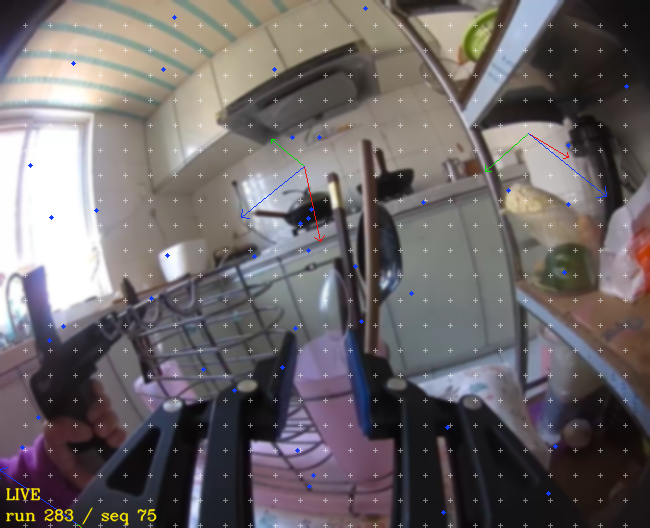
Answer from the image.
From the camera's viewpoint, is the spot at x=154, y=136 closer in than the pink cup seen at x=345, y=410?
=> No.
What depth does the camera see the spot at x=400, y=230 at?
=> Around 91.6 cm.
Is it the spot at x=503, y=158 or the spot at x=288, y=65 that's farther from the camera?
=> Looks like the spot at x=288, y=65.
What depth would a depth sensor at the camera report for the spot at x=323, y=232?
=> Depth: 100.2 cm.
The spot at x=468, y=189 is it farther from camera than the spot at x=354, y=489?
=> Yes.
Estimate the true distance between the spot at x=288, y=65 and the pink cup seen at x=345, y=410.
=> My estimate is 153.1 cm.
